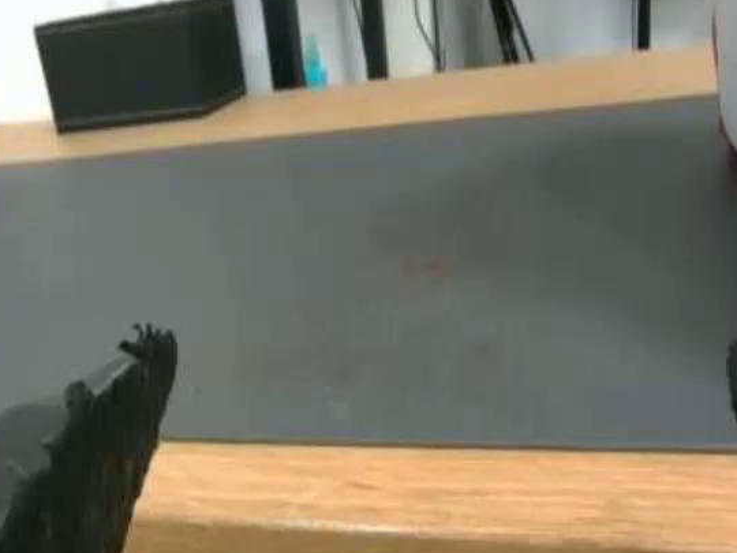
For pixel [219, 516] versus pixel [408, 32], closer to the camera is pixel [219, 516].
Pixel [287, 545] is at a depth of 22.2 cm.
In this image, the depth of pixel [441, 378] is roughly 26.2 cm.
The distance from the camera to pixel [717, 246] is 31.7 cm.
